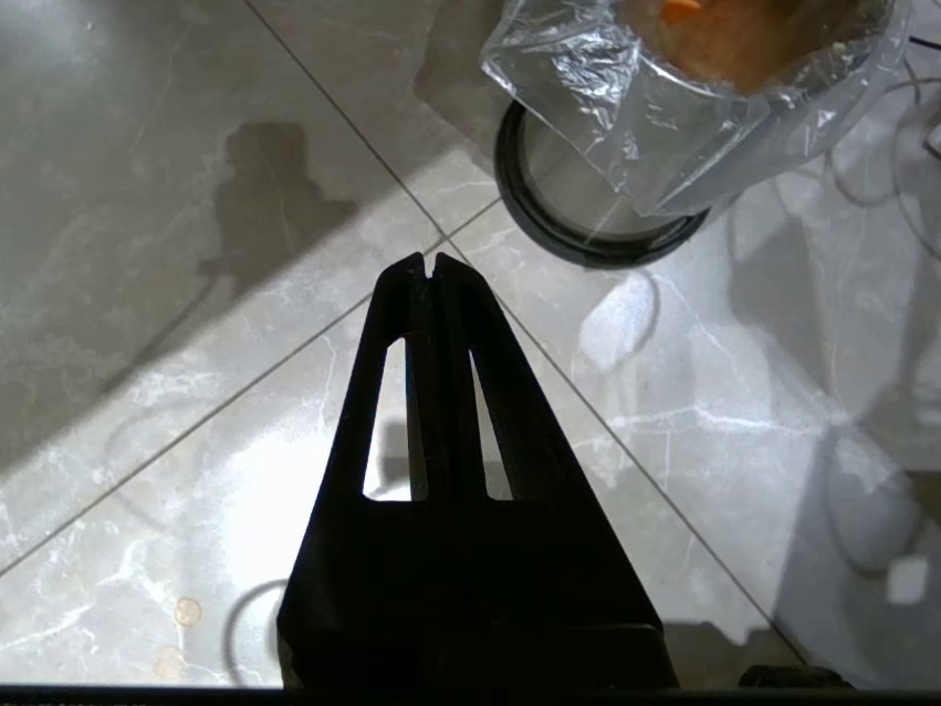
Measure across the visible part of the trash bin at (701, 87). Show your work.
Real size ≈ 23.3 cm
Endpoints: (505, 87), (884, 87)
Size in the image = 884 − 505 = 379 px
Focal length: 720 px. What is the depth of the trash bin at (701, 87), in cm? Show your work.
Depth = focal length × real size ÷ size in the image = 720 × 23.3 ÷ 379 = 44.3 cm
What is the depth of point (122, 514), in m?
0.680
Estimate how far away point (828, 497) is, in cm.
67.6
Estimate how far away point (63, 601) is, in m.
0.664
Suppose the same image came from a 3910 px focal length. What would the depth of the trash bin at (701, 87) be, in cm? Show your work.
Depth = focal length × real size ÷ size in the image = 3910 × 23.3 ÷ 379 = 240.4 cm
